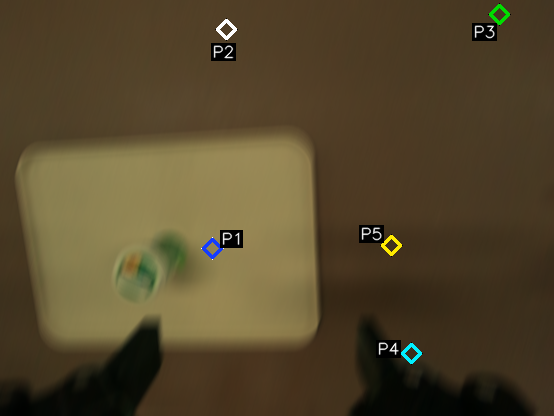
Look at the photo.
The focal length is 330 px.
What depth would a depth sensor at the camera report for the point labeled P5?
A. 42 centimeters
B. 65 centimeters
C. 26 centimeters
A. 42 centimeters
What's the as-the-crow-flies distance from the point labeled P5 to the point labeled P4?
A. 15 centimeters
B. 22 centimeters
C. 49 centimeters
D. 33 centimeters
A. 15 centimeters
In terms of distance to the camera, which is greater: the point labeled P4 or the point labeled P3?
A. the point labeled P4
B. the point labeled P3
A. the point labeled P4
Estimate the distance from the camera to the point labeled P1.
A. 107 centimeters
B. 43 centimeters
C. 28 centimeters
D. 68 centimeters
B. 43 centimeters
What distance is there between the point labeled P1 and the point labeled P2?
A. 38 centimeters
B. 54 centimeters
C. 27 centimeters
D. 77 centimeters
C. 27 centimeters
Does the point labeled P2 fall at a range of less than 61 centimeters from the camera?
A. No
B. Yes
B. Yes
